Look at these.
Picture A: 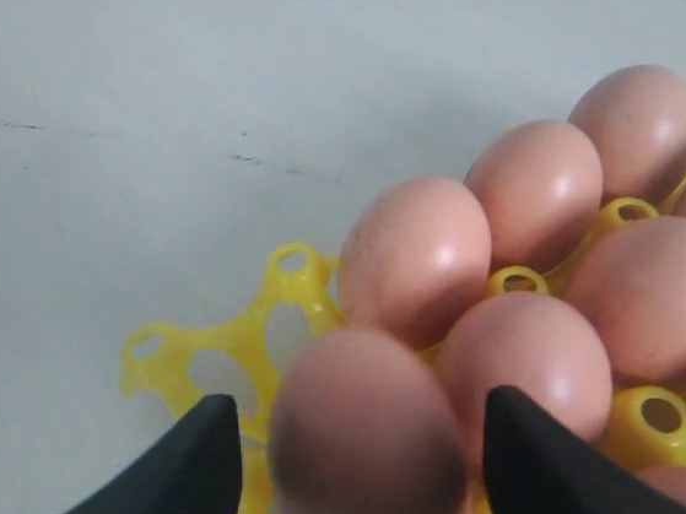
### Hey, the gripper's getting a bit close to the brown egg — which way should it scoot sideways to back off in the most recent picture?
left

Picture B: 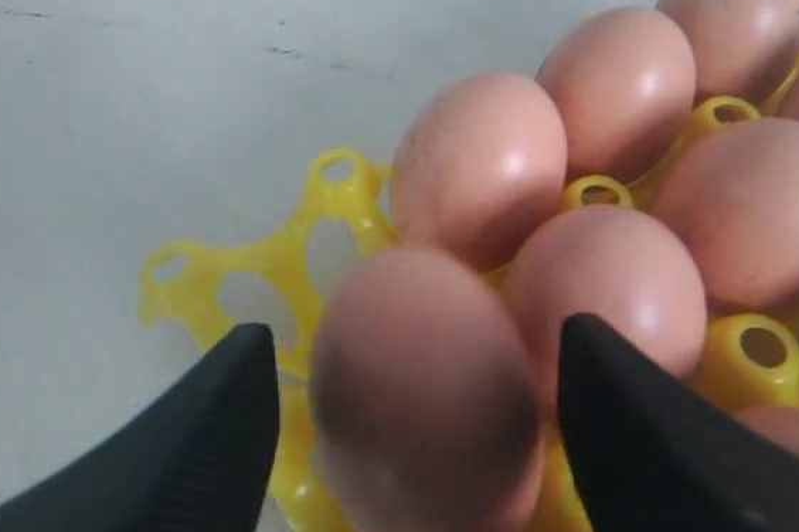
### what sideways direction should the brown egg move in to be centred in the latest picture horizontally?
left

